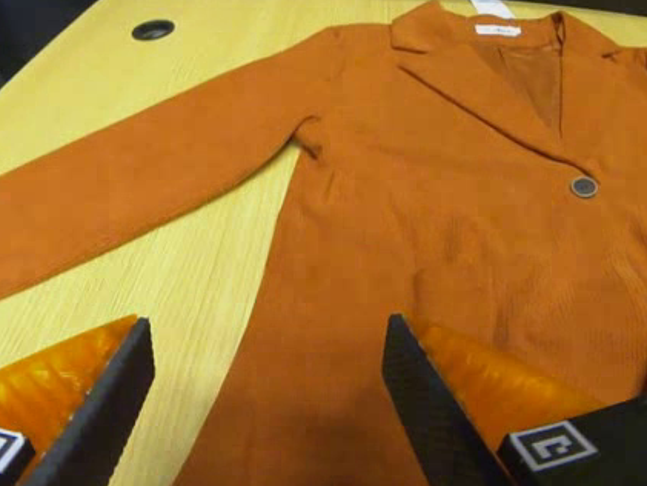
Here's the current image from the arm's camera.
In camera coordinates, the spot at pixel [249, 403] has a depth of 246 millimetres.
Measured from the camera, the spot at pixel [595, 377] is 238 millimetres away.
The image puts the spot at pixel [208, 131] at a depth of 387 millimetres.
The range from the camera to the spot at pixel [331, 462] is 226 millimetres.
